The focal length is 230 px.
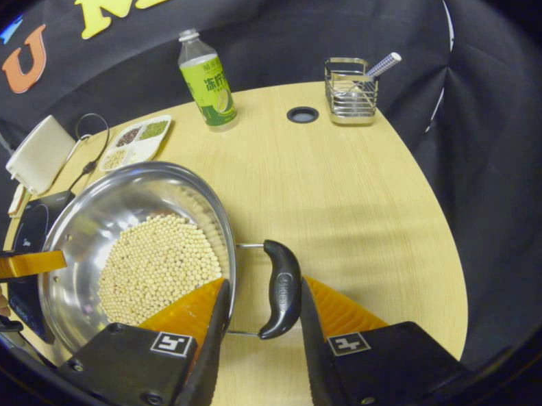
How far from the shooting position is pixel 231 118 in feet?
1.192

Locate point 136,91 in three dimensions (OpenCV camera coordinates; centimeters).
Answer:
(-41.2, -39.0, 50.7)

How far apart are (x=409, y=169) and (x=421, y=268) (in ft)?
0.511

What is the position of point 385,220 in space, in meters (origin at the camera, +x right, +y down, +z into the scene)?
(0.130, 0.024, 0.227)

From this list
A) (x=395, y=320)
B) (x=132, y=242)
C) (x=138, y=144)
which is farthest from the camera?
(x=138, y=144)

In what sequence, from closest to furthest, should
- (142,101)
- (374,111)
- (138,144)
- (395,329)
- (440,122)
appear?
(395,329) → (374,111) → (138,144) → (142,101) → (440,122)

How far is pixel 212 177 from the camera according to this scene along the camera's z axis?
311 mm

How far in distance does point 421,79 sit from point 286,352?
877 mm

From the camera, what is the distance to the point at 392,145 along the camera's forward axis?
295mm

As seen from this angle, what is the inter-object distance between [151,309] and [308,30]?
716 mm

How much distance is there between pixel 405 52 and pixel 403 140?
441 millimetres

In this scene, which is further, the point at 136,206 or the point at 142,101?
the point at 142,101

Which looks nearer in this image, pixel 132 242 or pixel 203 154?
pixel 132 242

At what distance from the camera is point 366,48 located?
0.440 m

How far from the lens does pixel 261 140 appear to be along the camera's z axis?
0.345 m

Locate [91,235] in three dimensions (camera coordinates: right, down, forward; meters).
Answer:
(-0.240, 0.053, 0.222)

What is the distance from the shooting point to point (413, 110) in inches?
25.08

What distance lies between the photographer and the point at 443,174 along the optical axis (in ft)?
2.295

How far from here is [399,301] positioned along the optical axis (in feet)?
0.559

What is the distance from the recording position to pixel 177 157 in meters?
0.354

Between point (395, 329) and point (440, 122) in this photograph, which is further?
point (440, 122)

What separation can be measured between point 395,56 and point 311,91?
0.265m

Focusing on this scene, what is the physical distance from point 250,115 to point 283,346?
0.420 metres
